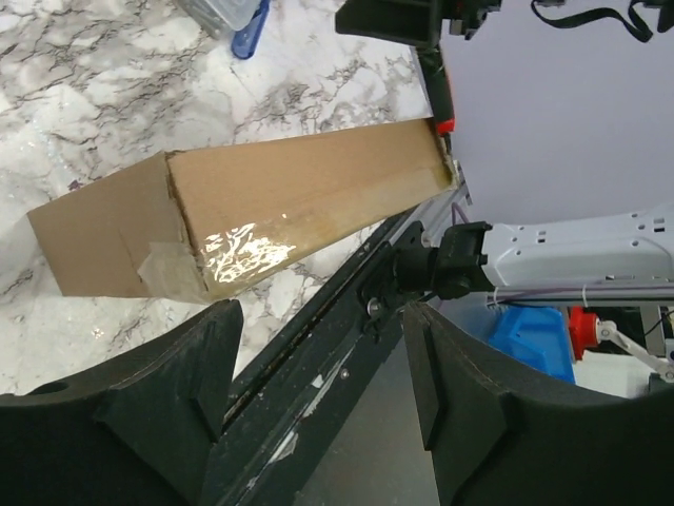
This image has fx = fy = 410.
Input: Along its longest axis, how long is the cardboard at (195, 226)? Round it.
Output: 29 cm.
Input: Quick check: width of the cardboard at (195, 226)? Round it.
Output: 6 cm.
Input: What's the distance from my viewpoint to the cardboard at (195, 226)? Round it.
Output: 17 cm.
